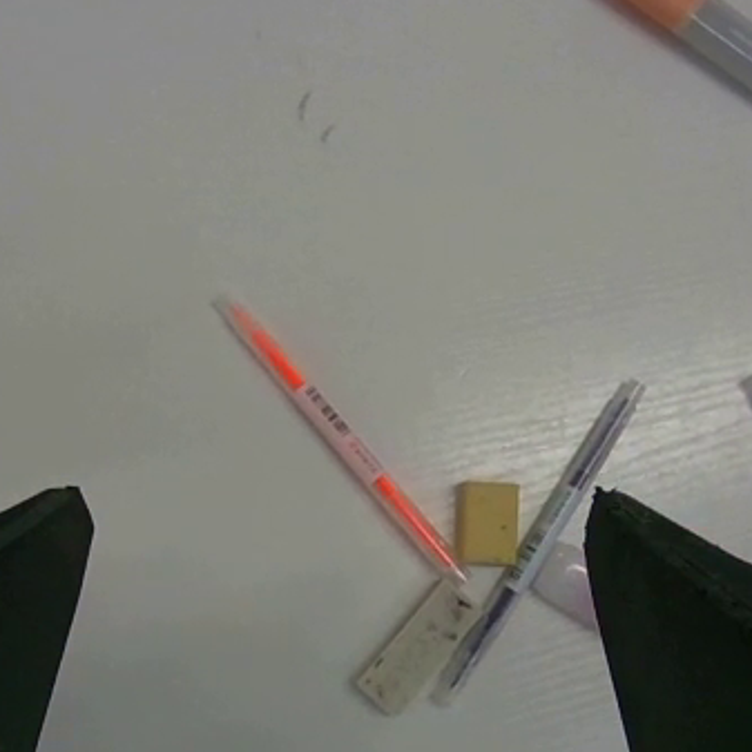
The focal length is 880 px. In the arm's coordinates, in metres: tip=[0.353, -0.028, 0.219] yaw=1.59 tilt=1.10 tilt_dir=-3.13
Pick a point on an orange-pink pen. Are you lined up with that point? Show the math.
Orange-pink pen: pixel (311, 402)
Going straight down, the gripper lands at: (336, 564)
Gap right in the picture ≈ -0.010 m
Gap up in the picture ≈ 0.065 m
Picture right, in the arm's axes = (cos(yaw), sin(yaw)) = (cos(1.59), sin(1.59)) = (-0.019, 1.000)
Picture up, in the arm's axes = (-sin(yaw), cos(yaw)) = (-1.000, -0.019)
Move = gap right × picture right + gap up × picture up = -0.010 × (-0.019, 1.000) + 0.065 × (-1.000, -0.019) = (-0.065, -0.011) m
Target = tip + move = (0.353, -0.028) + (-0.065, -0.011) = (0.288, -0.039) m
Length of the move = √((-0.065)² + (-0.011)²) = 0.066 m
Lined up (within 0.02 m)? 0.066 ≥ 0.02, so no
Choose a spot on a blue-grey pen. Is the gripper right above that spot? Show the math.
Blue-grey pen: pixel (579, 474)
Going straight down, the gripper lands at: (336, 564)
Gap right in the picture ≈ 0.100 m
Gap up in the picture ≈ 0.036 m
Picture right, in the arm's axes = (cos(yaw), sin(yaw)) = (cos(1.59), sin(1.59)) = (-0.019, 1.000)
Picture up, in the arm's axes = (-sin(yaw), cos(yaw)) = (-1.000, -0.019)
Move = gap right × picture right + gap up × picture up = 0.100 × (-0.019, 1.000) + 0.036 × (-1.000, -0.019) = (-0.038, 0.099) m
Target = tip + move = (0.353, -0.028) + (-0.038, 0.099) = (0.315, 0.071) m
Length of the move = √((-0.038)² + 0.099²) = 0.106 m
Lined up (within 0.02 m)? 0.106 ≥ 0.02, so no
